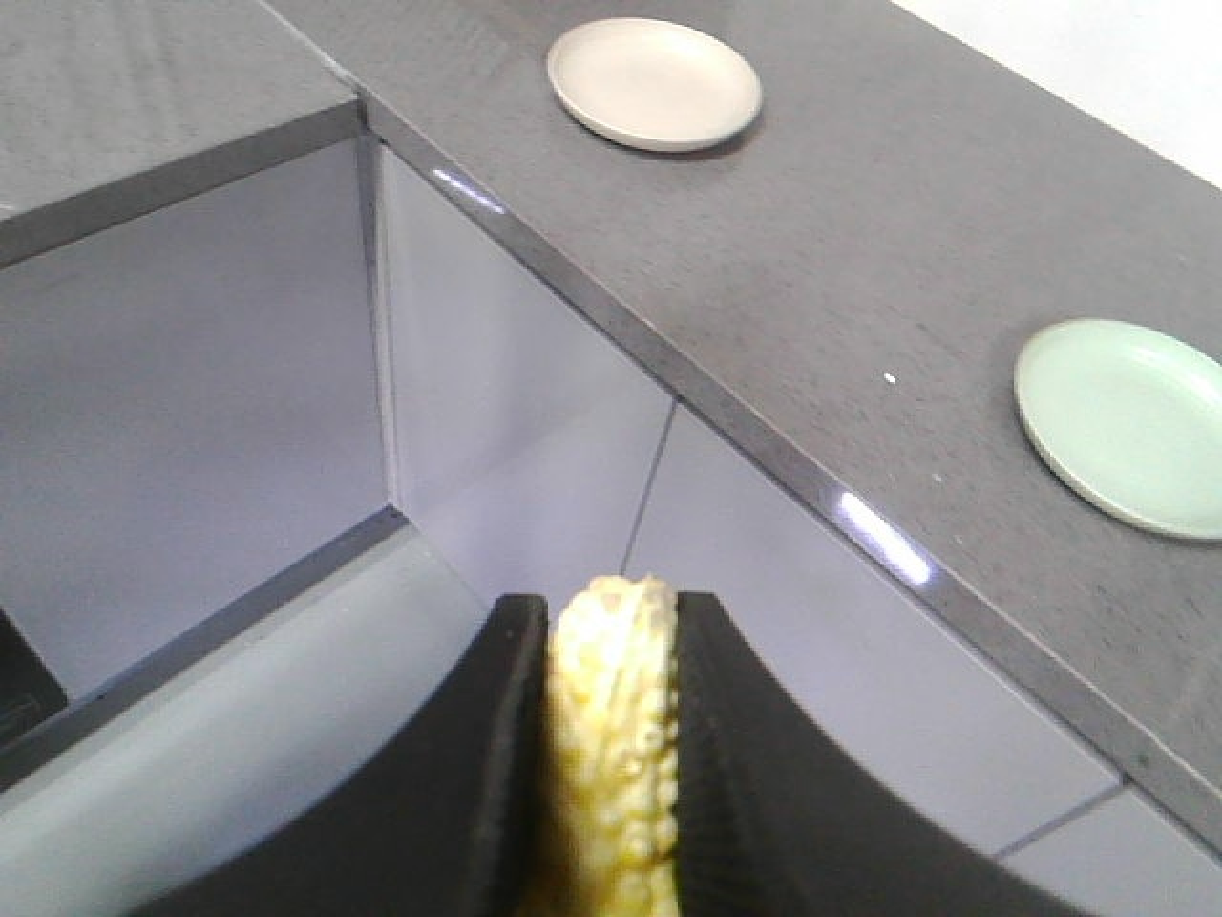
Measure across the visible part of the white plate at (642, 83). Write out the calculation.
Actual size ≈ 19.0 cm
Endpoints: (549, 74), (760, 95)
Size in the image = √((760 - 549)² + (95 - 74)²) = 212 px
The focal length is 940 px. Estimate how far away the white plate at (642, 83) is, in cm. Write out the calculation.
Distance = focal length × actual size / size in the image = 940 × 19.0 / 212 = 84.2 cm
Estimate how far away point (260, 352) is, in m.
0.99
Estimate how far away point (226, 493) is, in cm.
111.2
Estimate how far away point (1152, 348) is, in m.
0.73
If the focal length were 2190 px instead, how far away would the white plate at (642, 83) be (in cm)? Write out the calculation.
Distance = focal length × actual size / size in the image = 2190 × 19.0 / 212 = 196.3 cm
